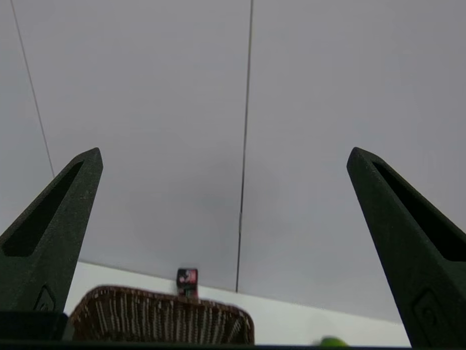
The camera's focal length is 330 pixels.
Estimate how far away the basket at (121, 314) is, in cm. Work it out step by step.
Real size ≈ 29.4 cm
Edge pixels: (73, 312), (251, 318)
Size in the image = √((251 − 73)² + (318 − 312)²) = 178 px
Distance = focal length × real size / size in the image = 330 × 29.4 / 178 = 54.5 cm
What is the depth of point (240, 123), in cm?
51.0
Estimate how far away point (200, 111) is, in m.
0.516
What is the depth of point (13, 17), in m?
0.520
